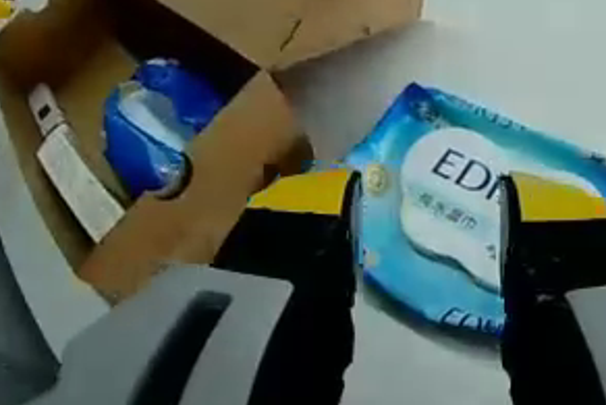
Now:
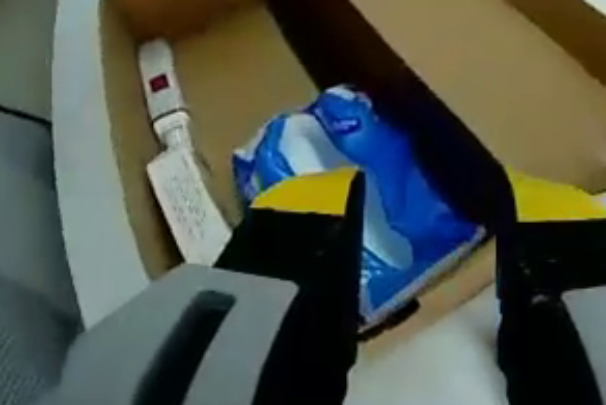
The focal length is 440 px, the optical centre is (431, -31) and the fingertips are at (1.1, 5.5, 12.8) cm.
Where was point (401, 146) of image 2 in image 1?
[197, 79]
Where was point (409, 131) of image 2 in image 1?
[205, 70]
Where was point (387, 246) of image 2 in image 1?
[178, 135]
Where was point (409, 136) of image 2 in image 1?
[204, 72]
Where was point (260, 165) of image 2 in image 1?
[108, 122]
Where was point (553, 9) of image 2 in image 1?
out of view
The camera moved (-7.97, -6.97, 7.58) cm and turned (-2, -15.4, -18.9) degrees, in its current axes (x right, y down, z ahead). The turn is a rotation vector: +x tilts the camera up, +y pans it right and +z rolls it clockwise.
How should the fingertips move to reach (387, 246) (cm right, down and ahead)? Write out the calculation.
Same point in image 1: (178, 135)
Lens distortion: too large to triangulate
Depth: about 16.3 cm
Right of the camera: about -1.9 cm
Down from the camera: about 12.0 cm
Offset = (right, down, depth) - fingertips = (-1.9, 12.0, 16.3) - (1.1, 5.5, 12.8) = (-3.0, 6.5, 3.5) cm
Is that point where the fingertips would close? no
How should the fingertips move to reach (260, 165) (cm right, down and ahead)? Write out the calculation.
Same point in image 1: (108, 122)
Lens distortion: too large to triangulate
Depth: about 19.0 cm
Right of the camera: about -8.4 cm
Down from the camera: about 9.7 cm
Offset = (right, down, depth) - fingertips = (-8.4, 9.7, 19.0) - (1.1, 5.5, 12.8) = (-9.5, 4.2, 6.2) cm
Is that point where the fingertips would close? no
